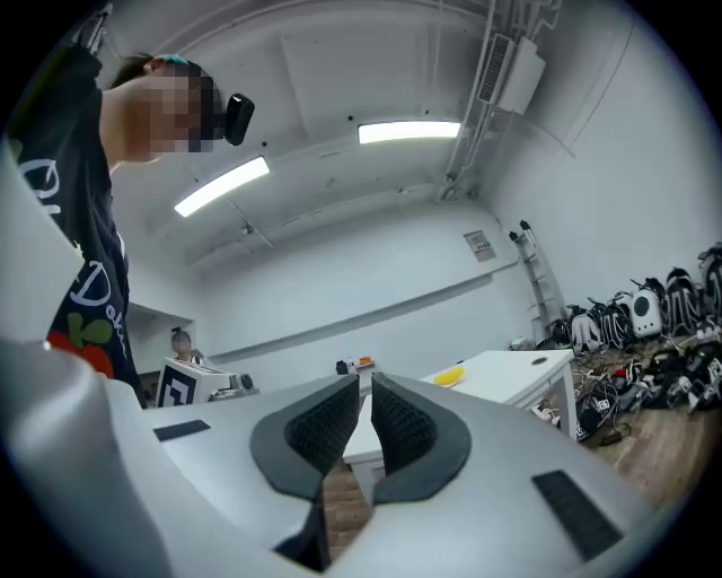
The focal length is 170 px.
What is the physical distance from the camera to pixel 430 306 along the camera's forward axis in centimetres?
232.2

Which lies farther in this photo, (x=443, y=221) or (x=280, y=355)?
(x=443, y=221)

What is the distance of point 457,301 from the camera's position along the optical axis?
231.0cm

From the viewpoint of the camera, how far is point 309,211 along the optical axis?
7.755ft

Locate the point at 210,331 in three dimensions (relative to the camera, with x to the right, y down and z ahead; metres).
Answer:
(-2.605, 0.740, 2.322)

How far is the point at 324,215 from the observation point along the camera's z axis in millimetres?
2549

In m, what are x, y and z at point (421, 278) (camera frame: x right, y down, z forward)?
(0.859, -0.145, 2.379)

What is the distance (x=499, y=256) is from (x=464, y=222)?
0.843 metres

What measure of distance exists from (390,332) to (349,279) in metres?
0.948

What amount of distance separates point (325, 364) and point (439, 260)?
2240 mm

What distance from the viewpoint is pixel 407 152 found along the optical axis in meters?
2.065

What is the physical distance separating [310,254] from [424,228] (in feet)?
6.242

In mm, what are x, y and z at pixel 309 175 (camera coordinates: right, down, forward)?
(-712, -1543, 2032)

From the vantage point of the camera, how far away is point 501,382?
0.448m

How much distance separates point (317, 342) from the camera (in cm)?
227.8

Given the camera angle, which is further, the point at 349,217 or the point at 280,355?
the point at 349,217

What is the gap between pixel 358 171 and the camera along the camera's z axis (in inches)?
86.14

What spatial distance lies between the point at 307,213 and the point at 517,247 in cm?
352.8

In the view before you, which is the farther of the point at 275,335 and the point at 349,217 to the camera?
the point at 349,217

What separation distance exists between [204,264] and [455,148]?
14.779 ft

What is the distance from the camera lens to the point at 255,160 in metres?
1.232
